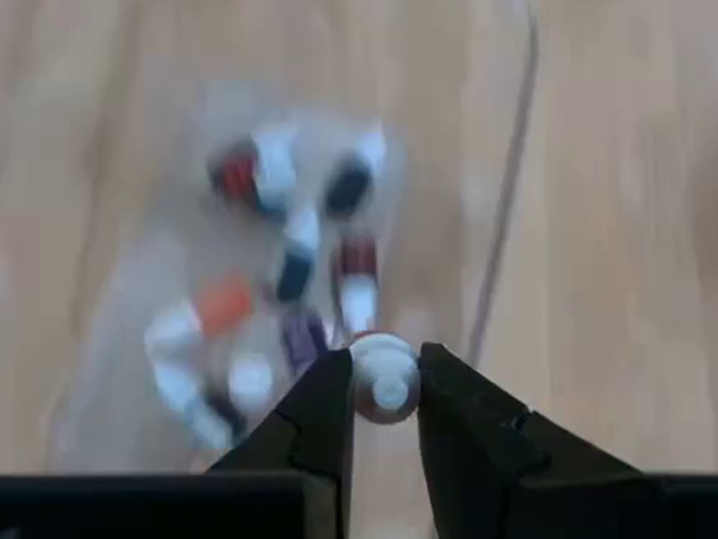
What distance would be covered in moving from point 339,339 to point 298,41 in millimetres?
162

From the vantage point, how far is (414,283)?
26.2 centimetres

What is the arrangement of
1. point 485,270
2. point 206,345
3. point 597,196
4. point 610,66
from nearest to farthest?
point 206,345, point 485,270, point 597,196, point 610,66

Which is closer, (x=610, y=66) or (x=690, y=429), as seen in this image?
(x=690, y=429)

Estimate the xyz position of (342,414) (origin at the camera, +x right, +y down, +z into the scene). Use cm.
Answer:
(-0.2, 2.0, 7.3)

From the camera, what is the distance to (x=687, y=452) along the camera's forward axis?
0.269 metres

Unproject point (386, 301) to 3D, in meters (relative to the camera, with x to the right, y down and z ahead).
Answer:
(0.013, 0.015, 0.256)

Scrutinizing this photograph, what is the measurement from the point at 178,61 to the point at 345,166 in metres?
0.101

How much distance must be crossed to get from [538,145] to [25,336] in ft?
0.894

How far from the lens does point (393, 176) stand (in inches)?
10.80

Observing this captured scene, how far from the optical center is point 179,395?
0.223 m

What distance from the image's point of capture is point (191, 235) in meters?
0.243

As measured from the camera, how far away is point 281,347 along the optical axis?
237mm

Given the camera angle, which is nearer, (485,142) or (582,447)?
(582,447)

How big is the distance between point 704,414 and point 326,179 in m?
0.227

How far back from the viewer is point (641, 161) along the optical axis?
1.027ft

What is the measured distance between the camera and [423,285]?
0.862 feet

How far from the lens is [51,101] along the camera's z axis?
246 mm

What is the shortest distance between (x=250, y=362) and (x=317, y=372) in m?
0.151

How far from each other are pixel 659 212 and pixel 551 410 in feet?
0.438

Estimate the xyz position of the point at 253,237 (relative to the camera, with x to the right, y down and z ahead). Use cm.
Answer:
(-5.0, -1.5, 24.9)

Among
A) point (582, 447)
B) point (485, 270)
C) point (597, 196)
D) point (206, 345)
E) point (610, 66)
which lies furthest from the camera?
point (610, 66)

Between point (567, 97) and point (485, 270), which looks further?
point (567, 97)
